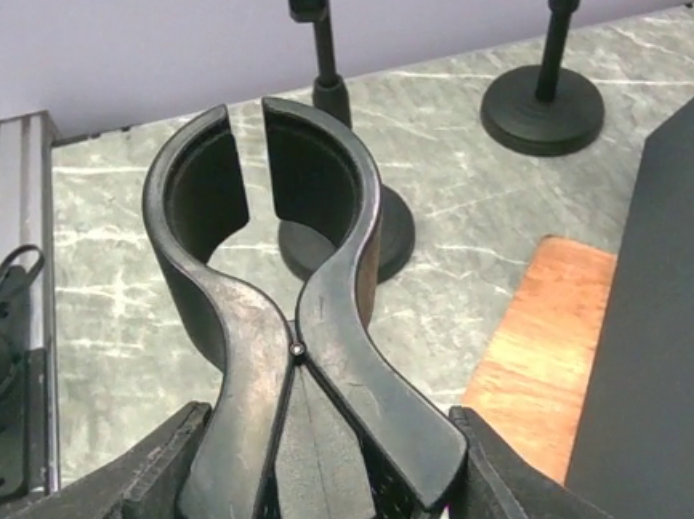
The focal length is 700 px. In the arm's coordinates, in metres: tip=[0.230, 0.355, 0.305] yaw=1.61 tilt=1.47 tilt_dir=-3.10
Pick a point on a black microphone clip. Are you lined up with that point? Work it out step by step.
Black microphone clip: at (260, 386)
Spot straight below the gripper: (332, 422)
Gap right in the picture ≈ -0.009 m
Gap up in the picture ≈ -0.008 m (as if seen from straight overhead; perspective puts the point's pixel above the landing spot)
Picture right, in the arm's axes = (cos(yaw), sin(yaw)) = (cos(1.61), sin(1.61)) = (-0.039, 0.999)
Picture up, in the arm's axes = (-sin(yaw), cos(yaw)) = (-0.999, -0.039)
Move = gap right · picture right + gap up · picture up = -0.009 · (-0.039, 0.999) + (-0.008) · (-0.999, -0.039) = (0.008, -0.009) m
Goal = tip + move = (0.230, 0.355) + (0.008, -0.009) = (0.238, 0.346) m
Distance to move = √(0.008² + (-0.009)²) = 0.012 m
Lined up (within 0.02 m)? 0.012 < 0.02, so yes
